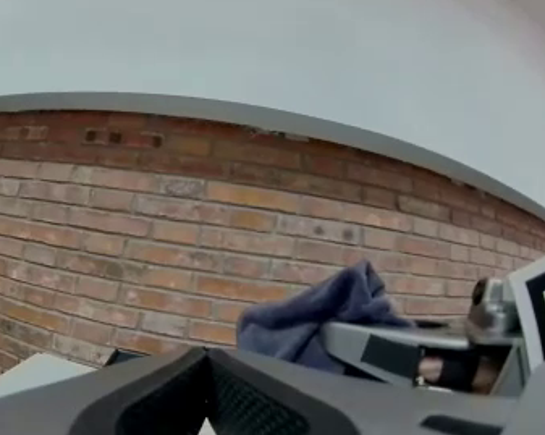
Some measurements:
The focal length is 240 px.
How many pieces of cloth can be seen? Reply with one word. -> One
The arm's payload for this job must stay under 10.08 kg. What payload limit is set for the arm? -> Under 10.08 kg
Distance between the cloth seen at (321, 309) and the spot at (59, 97) please
Use mm. -> 702
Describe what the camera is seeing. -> The view looks towards a brick wall with a pale, plain surface above it. Grey and black gripper parts fill the bottom edge, and a crumpled dark blue cloth is near a grey and black mechanical part on the right. A white object shows at the lower left.
What's the camera's distance to the spot at (39, 65)? Use mm. -> 383
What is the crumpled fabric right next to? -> A grey and black mechanical part
Which one is farther, camera-wise: the spot at (241, 212) or the cloth seen at (321, 309)? -> spot at (241, 212)
